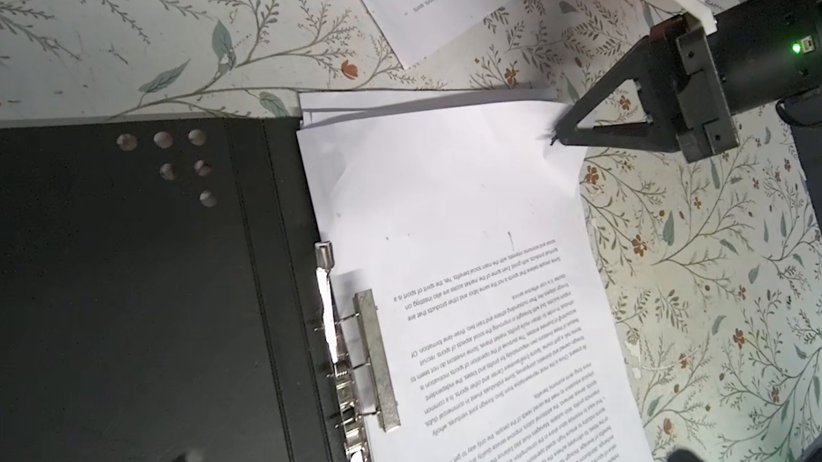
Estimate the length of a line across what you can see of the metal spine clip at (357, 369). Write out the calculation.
Real size ≈ 3.2 cm
Edges: (329, 375), (386, 364)
Size in the image = √((386 - 329)² + (375 - 364)²) = 58 px
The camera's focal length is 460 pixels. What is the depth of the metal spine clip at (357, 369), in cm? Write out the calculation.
Depth = focal length × real size / size in the image = 460 × 3.2 / 58 = 25.4 cm
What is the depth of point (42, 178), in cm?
20.0
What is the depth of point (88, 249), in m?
0.204
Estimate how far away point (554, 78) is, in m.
0.391
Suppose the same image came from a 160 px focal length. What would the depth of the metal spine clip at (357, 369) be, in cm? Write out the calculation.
Depth = focal length × real size / size in the image = 160 × 3.2 / 58 = 8.8 cm
